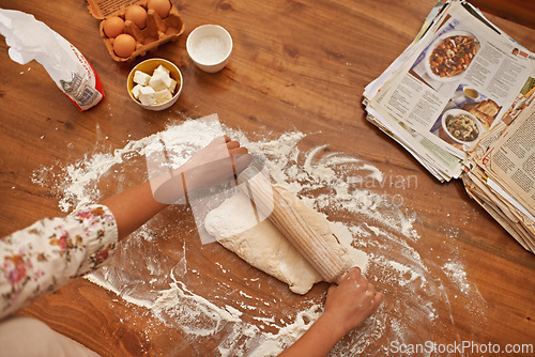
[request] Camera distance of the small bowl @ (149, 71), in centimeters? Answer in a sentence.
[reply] From where the picture was taken, the small bowl @ (149, 71) is about 88.5 centimeters away.
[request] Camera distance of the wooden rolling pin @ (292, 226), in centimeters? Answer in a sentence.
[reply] From where the picture was taken, the wooden rolling pin @ (292, 226) is about 80.9 centimeters away.
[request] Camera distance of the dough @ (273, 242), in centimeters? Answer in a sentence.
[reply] From where the picture was taken, the dough @ (273, 242) is about 84.9 centimeters away.
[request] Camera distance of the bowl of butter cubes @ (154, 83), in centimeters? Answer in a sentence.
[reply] From where the picture was taken, the bowl of butter cubes @ (154, 83) is about 85.3 centimeters away.
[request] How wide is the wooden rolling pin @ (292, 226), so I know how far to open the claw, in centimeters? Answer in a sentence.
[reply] A grasp on the wooden rolling pin @ (292, 226) requires a jaw opening of about 4.5 centimeters.
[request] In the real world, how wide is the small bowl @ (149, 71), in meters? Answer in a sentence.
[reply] The width of the small bowl @ (149, 71) is 0.107 meters.
